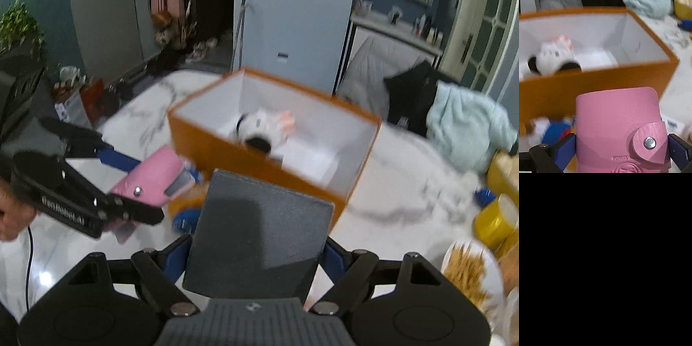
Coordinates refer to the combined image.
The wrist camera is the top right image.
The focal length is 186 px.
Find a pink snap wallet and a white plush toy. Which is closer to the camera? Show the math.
Pink snap wallet: pixel (620, 125), depth ≈ 12.7 cm
White plush toy: pixel (553, 60), depth ≈ 30.9 cm
Comparison: 12.7 < 30.9
Answer: pink snap wallet
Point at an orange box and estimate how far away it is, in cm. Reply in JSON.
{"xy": [583, 85], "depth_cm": 24.3}
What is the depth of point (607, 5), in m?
0.790
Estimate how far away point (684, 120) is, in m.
0.356
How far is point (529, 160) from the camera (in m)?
0.082
